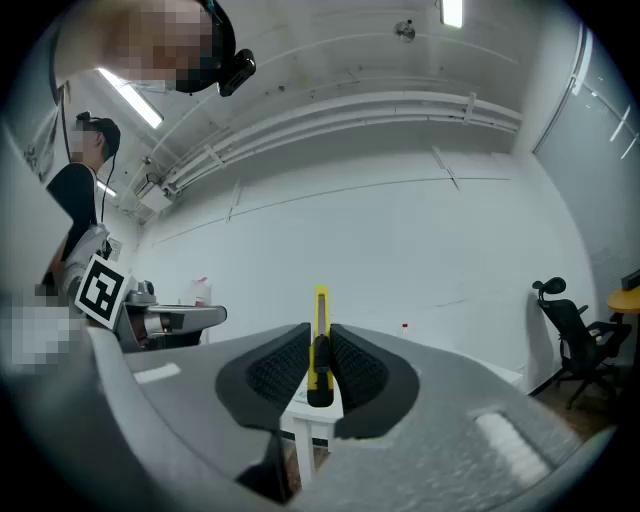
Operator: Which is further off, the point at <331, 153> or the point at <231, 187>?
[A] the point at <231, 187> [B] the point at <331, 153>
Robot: [A]
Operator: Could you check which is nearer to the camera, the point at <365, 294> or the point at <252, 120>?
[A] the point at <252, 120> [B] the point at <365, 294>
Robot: [B]
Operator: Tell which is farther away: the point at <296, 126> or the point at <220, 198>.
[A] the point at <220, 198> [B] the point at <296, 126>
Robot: [A]
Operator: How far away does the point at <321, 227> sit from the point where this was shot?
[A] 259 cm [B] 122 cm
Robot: [B]
